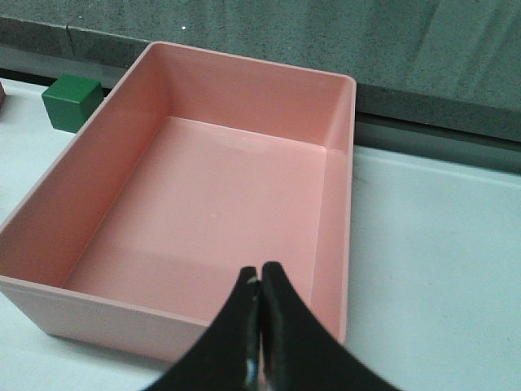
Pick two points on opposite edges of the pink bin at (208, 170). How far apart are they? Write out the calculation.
True size ≈ 24.5 cm
Opposite edges: (27, 196), (349, 208)
Size in pixels = √((349 − 27)² + (208 − 196)²) = 322 px
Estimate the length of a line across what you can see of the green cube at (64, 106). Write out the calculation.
True size ≈ 6.8 cm
Opposite edges: (51, 122), (87, 79)
Size in pixels = √((87 − 51)² + (122 − 79)²) = 56 px
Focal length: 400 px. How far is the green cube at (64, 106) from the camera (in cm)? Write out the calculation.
Distance from the camera = focal length × true size / size in pixels = 400 × 6.8 / 56 = 48.6 cm
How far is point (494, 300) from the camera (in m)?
0.396
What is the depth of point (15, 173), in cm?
43.9
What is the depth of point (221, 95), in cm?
49.8
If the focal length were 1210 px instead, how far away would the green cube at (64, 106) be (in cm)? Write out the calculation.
Distance from the camera = focal length × true size / size in pixels = 1210 × 6.8 / 56 = 146.9 cm
